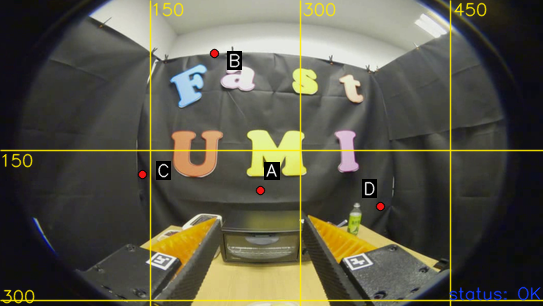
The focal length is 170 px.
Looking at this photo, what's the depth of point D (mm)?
918 mm
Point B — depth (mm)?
1060 mm
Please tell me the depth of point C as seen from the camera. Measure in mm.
818 mm
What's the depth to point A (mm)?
878 mm
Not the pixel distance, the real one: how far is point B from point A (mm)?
1224 mm
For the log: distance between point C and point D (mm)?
1573 mm
